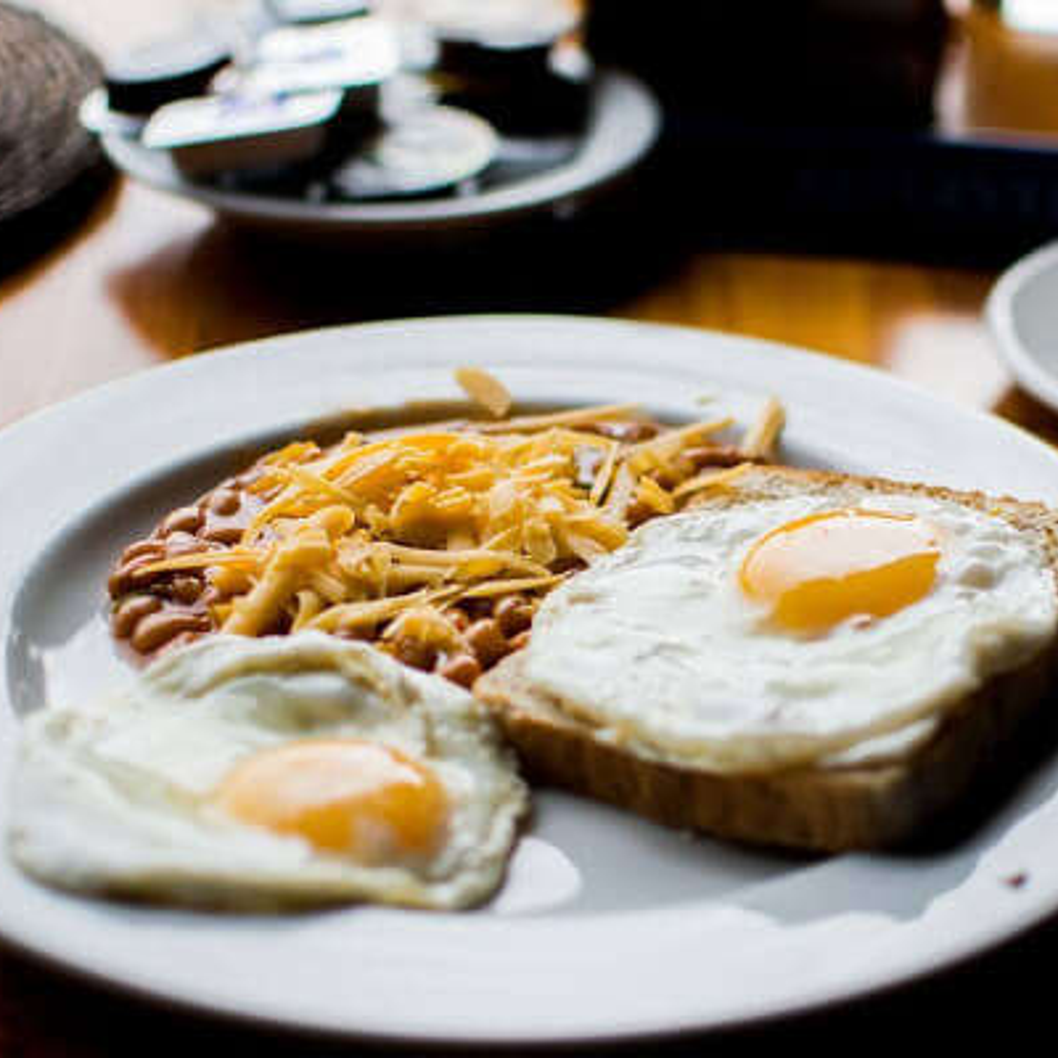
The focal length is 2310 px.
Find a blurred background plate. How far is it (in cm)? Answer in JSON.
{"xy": [437, 215], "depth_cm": 62.6}
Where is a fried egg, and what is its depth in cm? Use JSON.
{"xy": [789, 628], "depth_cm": 45.7}
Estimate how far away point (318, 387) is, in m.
0.555
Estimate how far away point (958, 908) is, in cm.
40.4
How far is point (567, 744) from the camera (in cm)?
43.7
